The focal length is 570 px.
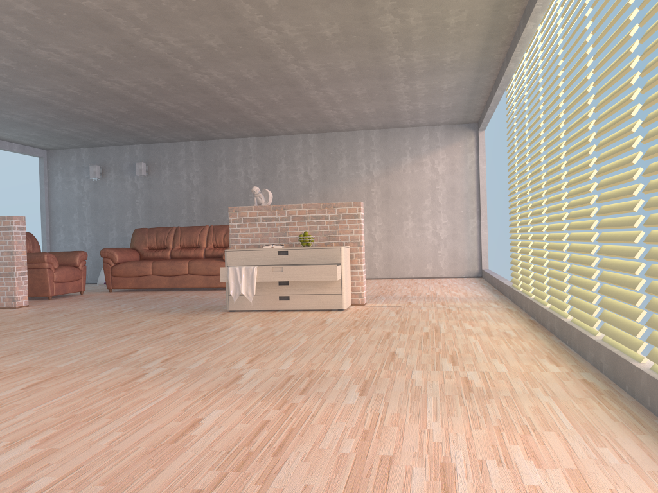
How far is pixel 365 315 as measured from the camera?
5.03 m

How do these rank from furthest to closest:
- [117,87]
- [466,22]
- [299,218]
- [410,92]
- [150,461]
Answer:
[410,92], [117,87], [299,218], [466,22], [150,461]

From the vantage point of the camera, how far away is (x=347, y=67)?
5929mm

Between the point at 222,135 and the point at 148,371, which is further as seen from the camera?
the point at 222,135

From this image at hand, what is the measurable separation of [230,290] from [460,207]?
16.5 ft

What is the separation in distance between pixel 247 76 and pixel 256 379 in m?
4.20

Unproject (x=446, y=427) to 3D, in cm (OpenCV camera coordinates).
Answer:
(42, 64, 202)

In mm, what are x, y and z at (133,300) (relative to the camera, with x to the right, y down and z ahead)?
(-2425, 667, 7087)

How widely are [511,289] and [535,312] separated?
1.36 meters

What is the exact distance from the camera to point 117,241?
10223mm

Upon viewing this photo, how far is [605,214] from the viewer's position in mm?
2697

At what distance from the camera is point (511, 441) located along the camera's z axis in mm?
1862

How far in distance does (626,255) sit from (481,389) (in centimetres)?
84

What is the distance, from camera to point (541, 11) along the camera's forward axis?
13.9ft

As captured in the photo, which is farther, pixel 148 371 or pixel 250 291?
pixel 250 291

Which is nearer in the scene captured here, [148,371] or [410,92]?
[148,371]

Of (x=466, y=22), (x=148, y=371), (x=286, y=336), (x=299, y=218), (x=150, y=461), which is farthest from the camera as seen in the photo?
(x=299, y=218)

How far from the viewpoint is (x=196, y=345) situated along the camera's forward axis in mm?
3814

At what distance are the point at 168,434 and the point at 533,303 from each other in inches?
132

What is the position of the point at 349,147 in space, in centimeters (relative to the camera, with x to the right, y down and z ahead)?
(35, -164, 946)

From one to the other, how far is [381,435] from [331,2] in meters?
3.43

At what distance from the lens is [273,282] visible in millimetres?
5475

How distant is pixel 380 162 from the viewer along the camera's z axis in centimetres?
938
